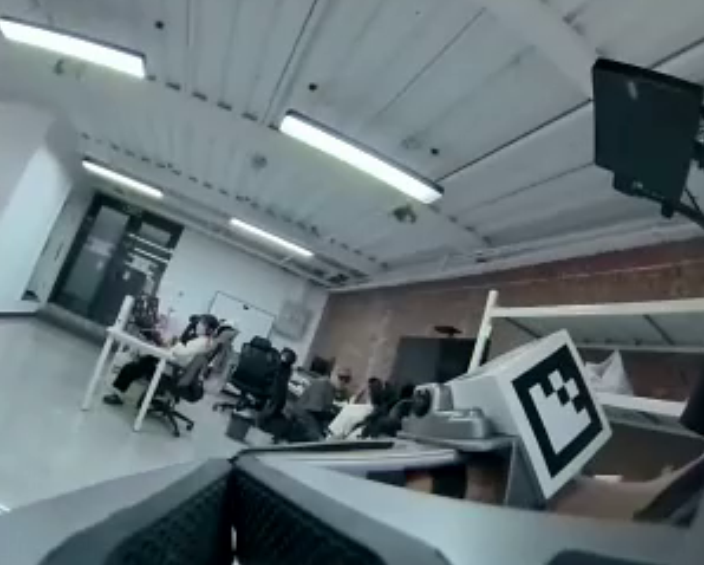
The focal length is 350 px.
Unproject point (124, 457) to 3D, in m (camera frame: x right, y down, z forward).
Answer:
(-1.484, 1.253, 1.965)

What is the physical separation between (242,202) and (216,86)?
210.0 centimetres

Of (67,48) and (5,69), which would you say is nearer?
(67,48)

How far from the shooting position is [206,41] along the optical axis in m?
2.05

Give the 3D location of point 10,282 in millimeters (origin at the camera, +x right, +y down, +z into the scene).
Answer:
(-4117, 10, 3056)

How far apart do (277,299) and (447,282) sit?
7.349ft

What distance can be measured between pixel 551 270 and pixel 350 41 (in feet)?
7.48

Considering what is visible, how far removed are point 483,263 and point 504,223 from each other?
0.43 metres

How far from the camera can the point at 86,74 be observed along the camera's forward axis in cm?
239.4

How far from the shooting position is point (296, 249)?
4684 millimetres

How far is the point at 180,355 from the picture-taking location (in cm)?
288.3

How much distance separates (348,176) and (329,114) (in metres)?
0.77

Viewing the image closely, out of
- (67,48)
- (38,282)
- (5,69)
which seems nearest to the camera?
(67,48)

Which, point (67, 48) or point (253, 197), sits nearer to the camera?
point (67, 48)

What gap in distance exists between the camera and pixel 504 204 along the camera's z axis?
309.0 centimetres

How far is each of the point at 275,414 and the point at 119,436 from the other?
1468mm

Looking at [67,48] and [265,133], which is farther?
[265,133]

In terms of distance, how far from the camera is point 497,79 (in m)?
1.96

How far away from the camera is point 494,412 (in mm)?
168

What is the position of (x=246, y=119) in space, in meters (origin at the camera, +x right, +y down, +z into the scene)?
(-0.829, -1.413, 2.808)

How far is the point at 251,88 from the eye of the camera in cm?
247.3

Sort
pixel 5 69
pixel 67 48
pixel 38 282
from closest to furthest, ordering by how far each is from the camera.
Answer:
pixel 67 48
pixel 5 69
pixel 38 282

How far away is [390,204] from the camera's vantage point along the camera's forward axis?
3611 millimetres
